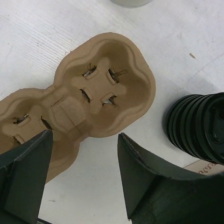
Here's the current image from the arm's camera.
> Does the ray from the fingers go within 2 cm of the brown pulp cup carrier @ (x=64, y=111)? True or false?
false
> How far is the brown pulp cup carrier @ (x=64, y=111) from me, looking through this camera (cm)? Roughly is fine.
approximately 20 cm
